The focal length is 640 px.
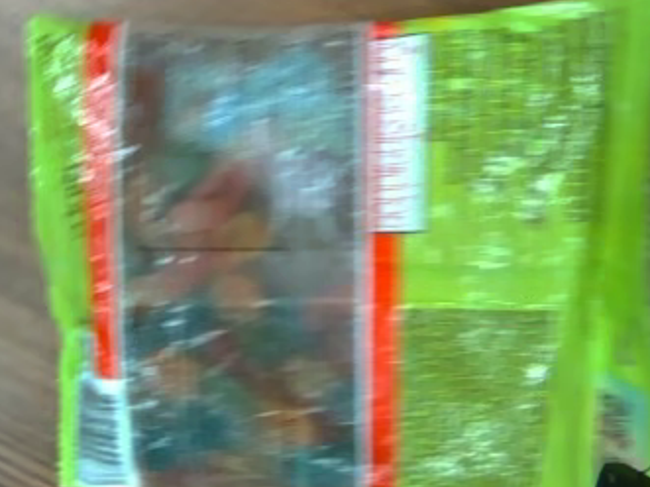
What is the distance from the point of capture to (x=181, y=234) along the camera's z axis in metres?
0.166

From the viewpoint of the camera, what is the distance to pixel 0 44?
0.179m

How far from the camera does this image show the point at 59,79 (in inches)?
6.46

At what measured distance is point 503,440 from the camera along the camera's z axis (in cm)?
16.8

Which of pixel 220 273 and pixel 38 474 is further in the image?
pixel 38 474

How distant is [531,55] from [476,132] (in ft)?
0.072

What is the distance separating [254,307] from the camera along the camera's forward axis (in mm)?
167

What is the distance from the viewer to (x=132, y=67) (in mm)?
164

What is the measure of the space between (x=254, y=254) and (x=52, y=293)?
6.9cm

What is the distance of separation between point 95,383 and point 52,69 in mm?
85

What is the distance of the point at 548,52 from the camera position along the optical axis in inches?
6.18

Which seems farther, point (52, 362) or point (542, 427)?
point (52, 362)

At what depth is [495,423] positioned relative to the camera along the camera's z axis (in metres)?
0.167

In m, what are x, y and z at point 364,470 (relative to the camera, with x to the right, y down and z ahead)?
(0.010, 0.061, 0.170)

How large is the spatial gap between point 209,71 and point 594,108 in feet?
0.316

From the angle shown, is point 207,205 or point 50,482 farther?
point 50,482

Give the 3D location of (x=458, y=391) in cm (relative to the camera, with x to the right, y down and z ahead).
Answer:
(3.4, 3.8, 16.6)

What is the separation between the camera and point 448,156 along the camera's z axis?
0.534ft

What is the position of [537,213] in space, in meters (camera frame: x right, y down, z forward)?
(0.052, -0.007, 0.160)

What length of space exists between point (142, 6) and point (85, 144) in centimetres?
4.3

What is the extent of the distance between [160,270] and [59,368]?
5.6cm
